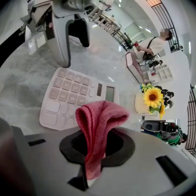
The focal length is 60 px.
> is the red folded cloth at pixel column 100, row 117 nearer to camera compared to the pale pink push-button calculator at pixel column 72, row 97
yep
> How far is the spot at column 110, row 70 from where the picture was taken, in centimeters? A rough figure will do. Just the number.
20
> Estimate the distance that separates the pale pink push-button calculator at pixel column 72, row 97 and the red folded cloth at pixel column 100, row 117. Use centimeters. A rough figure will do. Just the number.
6
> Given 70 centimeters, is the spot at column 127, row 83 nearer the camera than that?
yep
